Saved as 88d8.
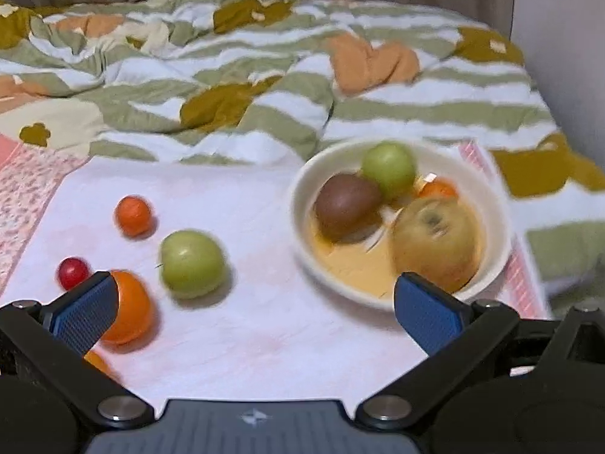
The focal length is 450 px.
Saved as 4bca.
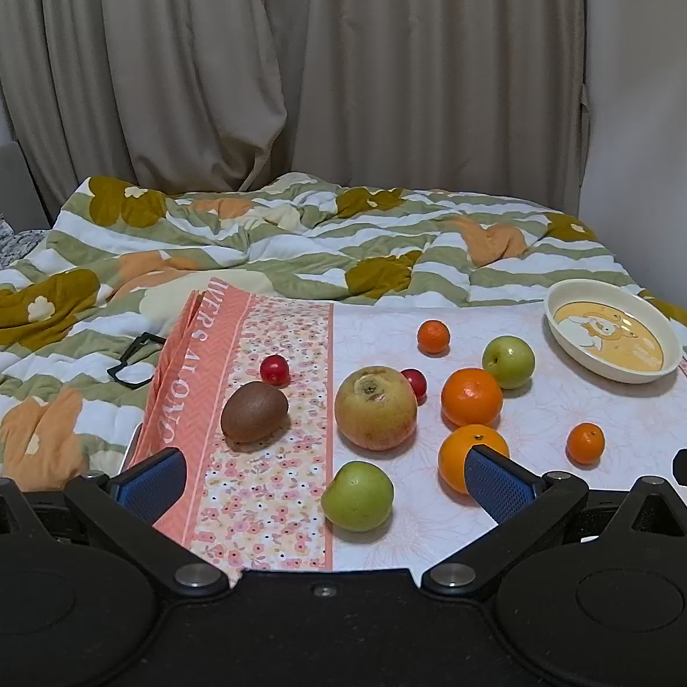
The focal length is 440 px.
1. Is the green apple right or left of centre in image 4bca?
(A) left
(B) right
B
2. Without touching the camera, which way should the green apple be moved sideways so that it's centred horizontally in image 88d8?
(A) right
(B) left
A
